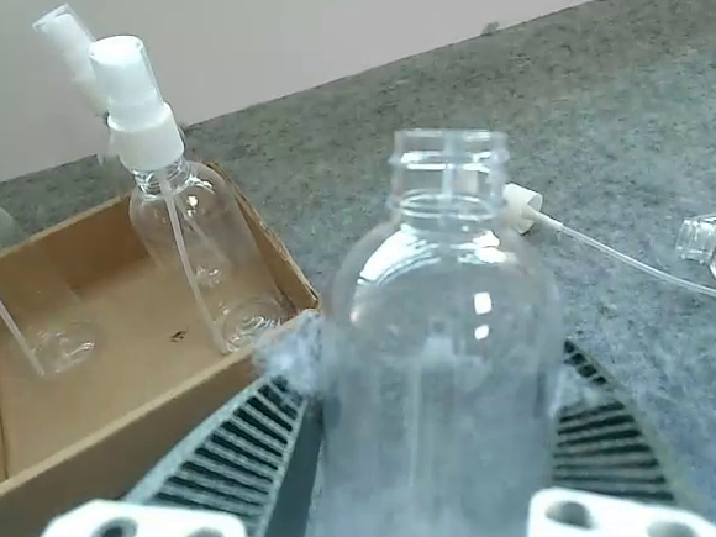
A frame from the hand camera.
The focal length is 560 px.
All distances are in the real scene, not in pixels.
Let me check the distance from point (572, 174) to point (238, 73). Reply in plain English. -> The distance from point (572, 174) to point (238, 73) is 0.257 m.
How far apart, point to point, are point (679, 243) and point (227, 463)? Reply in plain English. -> The Euclidean distance from point (679, 243) to point (227, 463) measures 0.254 m.
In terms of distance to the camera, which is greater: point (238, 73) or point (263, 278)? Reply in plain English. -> For point (238, 73) versus point (263, 278), the deeper object is point (238, 73).
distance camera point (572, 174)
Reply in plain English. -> The depth at point (572, 174) is 0.318 m.
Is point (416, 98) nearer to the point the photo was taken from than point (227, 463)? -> Nope
